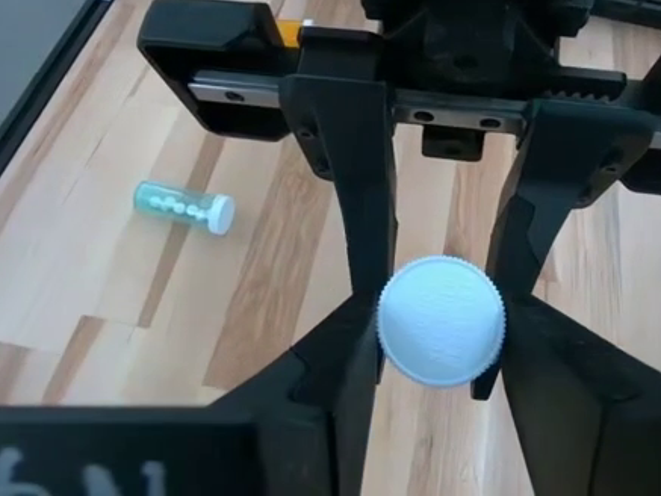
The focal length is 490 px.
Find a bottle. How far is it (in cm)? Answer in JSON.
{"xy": [204, 210], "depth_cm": 32.4}
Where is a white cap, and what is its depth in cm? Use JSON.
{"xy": [439, 301], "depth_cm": 9.8}
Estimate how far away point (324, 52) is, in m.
0.132
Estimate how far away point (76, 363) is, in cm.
29.4
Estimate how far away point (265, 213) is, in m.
0.351
